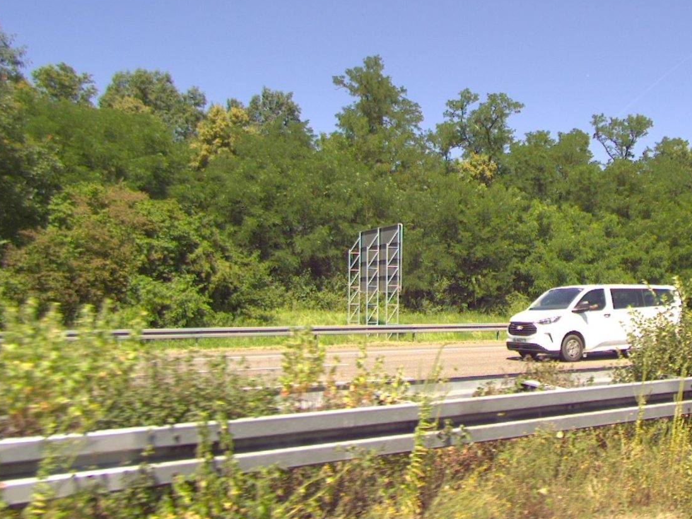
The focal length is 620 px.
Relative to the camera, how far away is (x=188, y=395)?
3668mm

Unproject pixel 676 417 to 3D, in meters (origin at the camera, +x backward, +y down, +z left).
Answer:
(-4.88, 1.30, -2.81)

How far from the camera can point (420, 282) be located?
3539 centimetres

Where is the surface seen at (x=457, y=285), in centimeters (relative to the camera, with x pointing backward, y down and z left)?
(-3777, 157, -691)

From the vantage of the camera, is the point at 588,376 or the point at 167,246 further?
the point at 167,246

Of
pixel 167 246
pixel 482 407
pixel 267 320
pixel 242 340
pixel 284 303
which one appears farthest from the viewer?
pixel 284 303

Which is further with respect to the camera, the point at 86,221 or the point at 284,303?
the point at 284,303

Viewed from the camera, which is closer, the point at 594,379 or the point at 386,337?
the point at 594,379

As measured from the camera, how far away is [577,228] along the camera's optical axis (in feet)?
134

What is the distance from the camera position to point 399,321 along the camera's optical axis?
79.2 feet

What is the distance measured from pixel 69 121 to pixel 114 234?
35.7ft

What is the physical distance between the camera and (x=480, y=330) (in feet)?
90.7

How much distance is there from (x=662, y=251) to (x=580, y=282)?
5.88 m

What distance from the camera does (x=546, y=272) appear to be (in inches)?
1474

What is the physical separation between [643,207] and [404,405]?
4760 cm

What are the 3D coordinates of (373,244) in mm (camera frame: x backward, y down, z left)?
(-27546, -608, -1267)

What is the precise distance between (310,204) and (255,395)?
1330 inches

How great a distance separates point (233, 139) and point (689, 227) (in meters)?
31.5

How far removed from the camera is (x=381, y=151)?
56105 millimetres

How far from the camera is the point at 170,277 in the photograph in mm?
25198

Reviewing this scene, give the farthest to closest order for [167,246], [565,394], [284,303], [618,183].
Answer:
[618,183], [284,303], [167,246], [565,394]

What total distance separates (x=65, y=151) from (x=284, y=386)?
3019 cm

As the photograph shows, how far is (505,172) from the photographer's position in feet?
223
